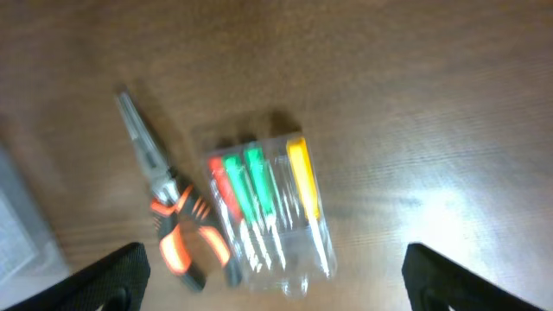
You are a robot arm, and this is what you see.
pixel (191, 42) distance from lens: 17.1cm
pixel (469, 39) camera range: 15.5cm
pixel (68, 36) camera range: 17.8cm
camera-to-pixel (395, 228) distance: 20.5cm
